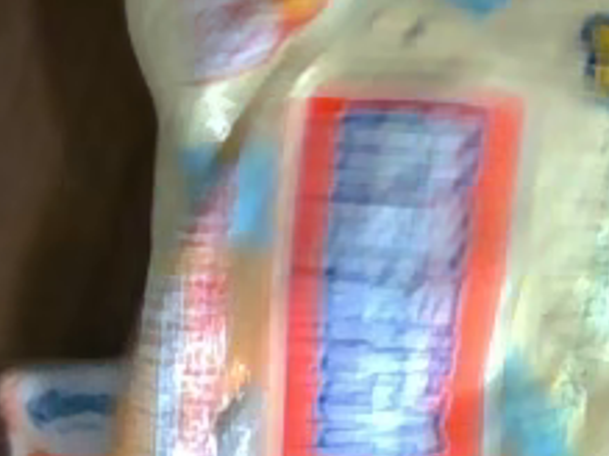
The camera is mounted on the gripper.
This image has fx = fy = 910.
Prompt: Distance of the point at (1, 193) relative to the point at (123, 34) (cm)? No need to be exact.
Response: 6 cm

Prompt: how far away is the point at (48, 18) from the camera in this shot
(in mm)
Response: 262 mm

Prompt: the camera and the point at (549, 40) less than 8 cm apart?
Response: no

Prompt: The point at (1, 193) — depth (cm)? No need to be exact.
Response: 26 cm

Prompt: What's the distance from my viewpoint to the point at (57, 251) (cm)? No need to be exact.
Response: 26 cm

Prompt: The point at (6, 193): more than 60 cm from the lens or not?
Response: no

